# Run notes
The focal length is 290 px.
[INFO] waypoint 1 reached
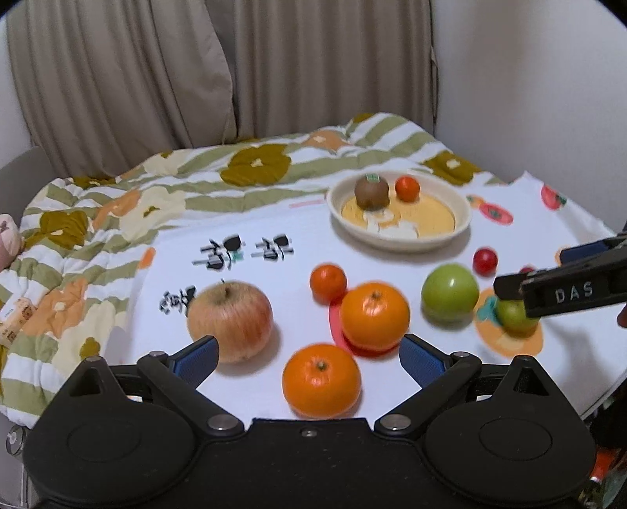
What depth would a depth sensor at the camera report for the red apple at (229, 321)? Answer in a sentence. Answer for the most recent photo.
The distance from the camera to the red apple at (229, 321) is 0.206 meters.
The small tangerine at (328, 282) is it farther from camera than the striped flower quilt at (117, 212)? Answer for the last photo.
No.
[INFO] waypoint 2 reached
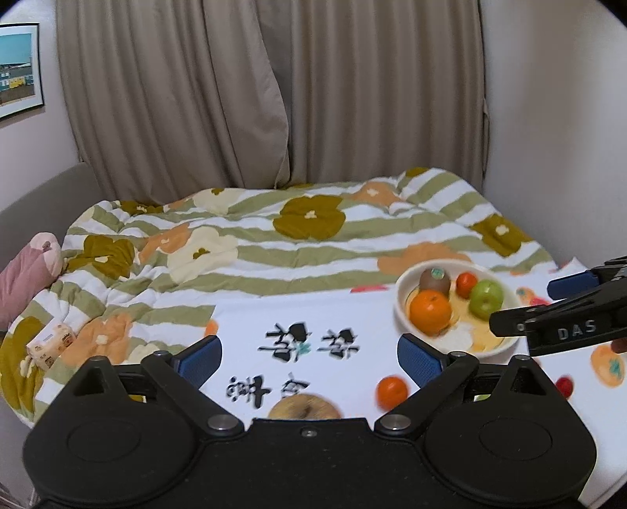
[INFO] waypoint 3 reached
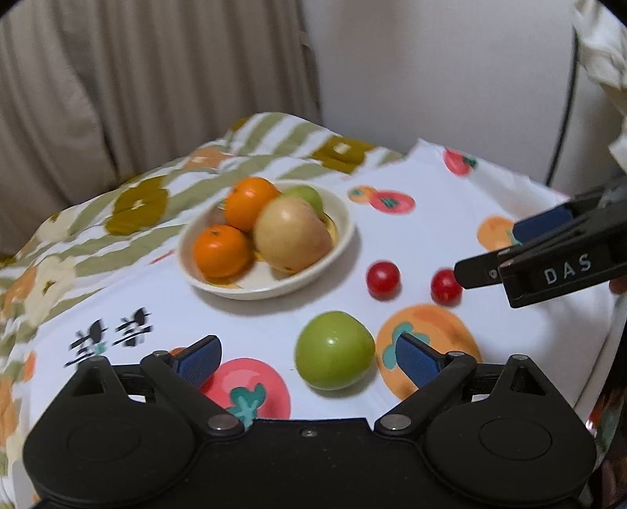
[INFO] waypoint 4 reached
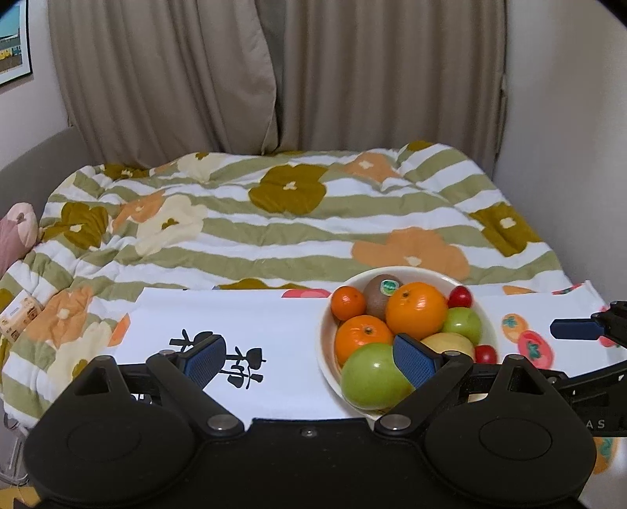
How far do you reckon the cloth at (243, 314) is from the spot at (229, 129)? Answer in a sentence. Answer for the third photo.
The spot at (229, 129) lies at a distance from the cloth at (243, 314) of about 1.106 meters.
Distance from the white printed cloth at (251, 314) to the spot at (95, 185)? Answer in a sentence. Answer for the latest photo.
A string stretched from the spot at (95, 185) to the white printed cloth at (251, 314) would measure 1.102 meters.
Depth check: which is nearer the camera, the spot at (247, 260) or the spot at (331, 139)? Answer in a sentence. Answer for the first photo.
Comparing how far the spot at (247, 260) and the spot at (331, 139) are from the camera, the nearer is the spot at (247, 260).
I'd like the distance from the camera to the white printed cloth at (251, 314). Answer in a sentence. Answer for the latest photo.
The photo places the white printed cloth at (251, 314) at a depth of 0.344 meters.
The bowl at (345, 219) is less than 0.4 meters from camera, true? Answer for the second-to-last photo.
Yes.
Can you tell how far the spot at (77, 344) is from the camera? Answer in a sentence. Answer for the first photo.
The depth of the spot at (77, 344) is 0.478 meters.
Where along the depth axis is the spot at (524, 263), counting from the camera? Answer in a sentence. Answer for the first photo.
The distance between the lens and the spot at (524, 263) is 0.299 meters.
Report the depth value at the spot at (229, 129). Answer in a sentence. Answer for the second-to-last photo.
The spot at (229, 129) appears at a camera distance of 1.115 meters.
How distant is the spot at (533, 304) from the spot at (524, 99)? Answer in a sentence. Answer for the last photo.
As the crow flies, the spot at (524, 99) to the spot at (533, 304) is 1.038 meters.
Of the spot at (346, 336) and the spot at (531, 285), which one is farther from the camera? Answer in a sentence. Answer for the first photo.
Of the spot at (531, 285) and the spot at (346, 336), the one with the larger depth is the spot at (346, 336).
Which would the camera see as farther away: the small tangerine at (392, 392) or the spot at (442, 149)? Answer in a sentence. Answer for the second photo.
Of the small tangerine at (392, 392) and the spot at (442, 149), the more distant from the viewpoint is the spot at (442, 149).
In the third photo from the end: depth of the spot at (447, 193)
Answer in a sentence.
The estimated depth of the spot at (447, 193) from the camera is 1.035 meters.
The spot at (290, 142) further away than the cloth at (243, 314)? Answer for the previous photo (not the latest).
Yes.
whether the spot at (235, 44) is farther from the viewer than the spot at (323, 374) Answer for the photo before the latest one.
Yes.
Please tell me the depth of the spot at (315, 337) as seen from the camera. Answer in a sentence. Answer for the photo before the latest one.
Looking through the camera, the spot at (315, 337) is about 0.184 meters away.
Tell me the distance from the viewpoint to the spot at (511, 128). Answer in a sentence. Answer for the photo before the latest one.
The spot at (511, 128) sits 0.593 meters from the camera.
